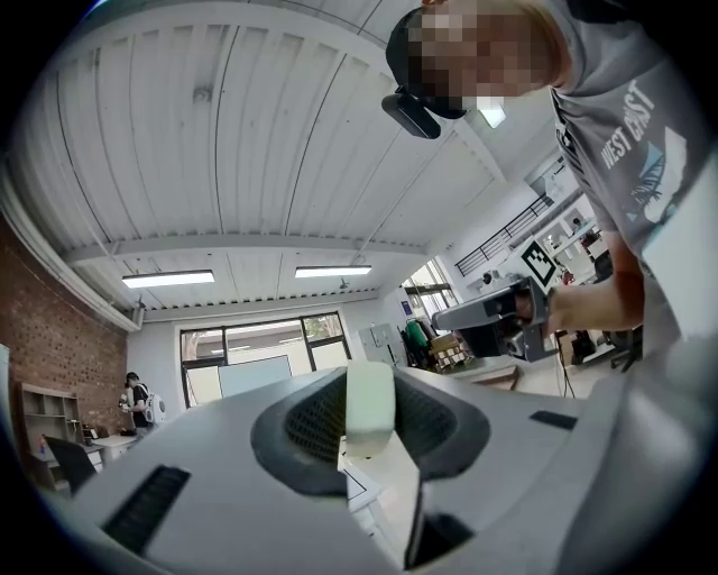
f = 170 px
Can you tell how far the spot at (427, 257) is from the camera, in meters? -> I'd estimate 3.442 meters.
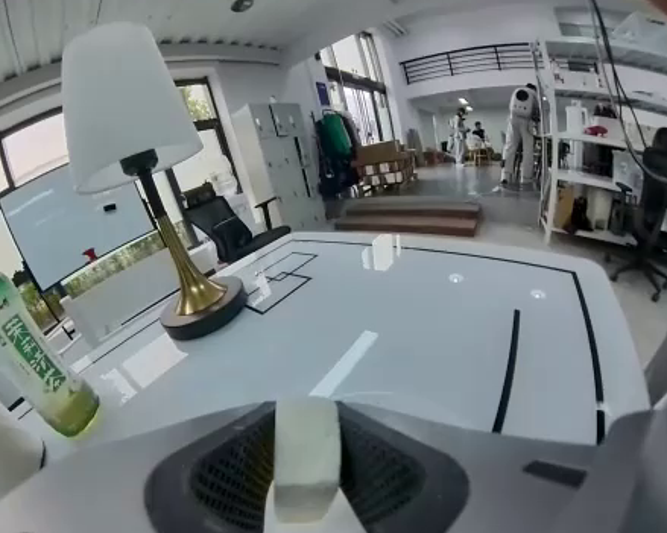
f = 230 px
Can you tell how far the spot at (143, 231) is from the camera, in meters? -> I'd estimate 1.705 meters.
